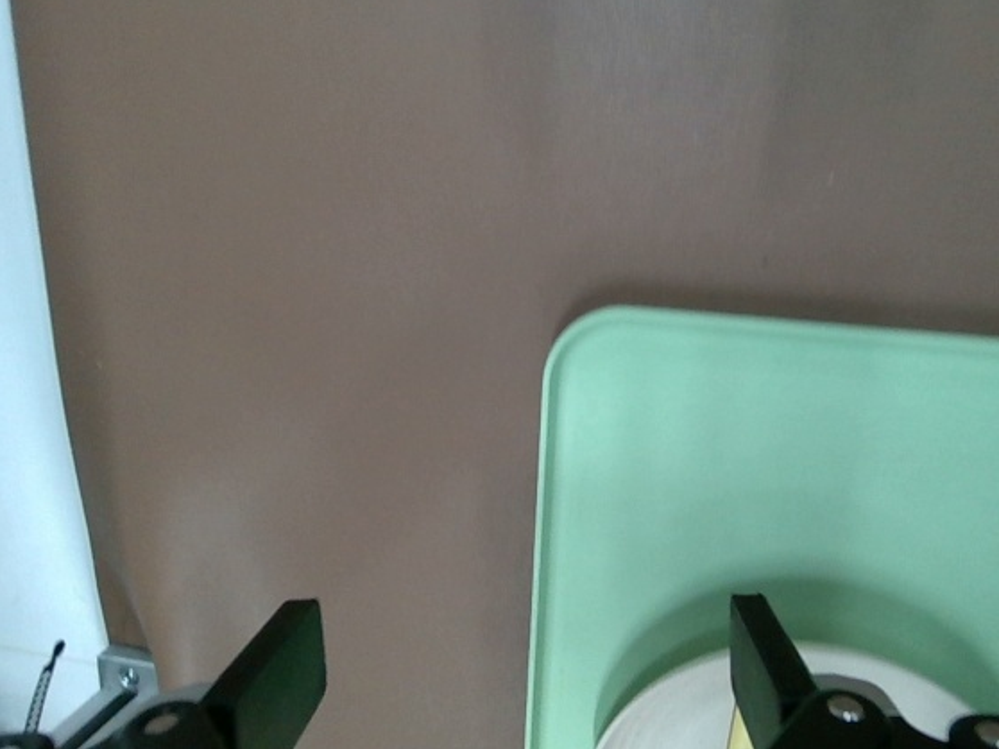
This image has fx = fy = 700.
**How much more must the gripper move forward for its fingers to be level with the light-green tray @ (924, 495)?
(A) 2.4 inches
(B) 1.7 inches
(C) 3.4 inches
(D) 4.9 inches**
(D)

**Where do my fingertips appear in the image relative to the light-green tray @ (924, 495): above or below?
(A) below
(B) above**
(A)

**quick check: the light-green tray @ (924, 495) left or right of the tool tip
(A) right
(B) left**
(A)

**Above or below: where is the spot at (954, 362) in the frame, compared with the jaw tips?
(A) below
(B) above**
(B)

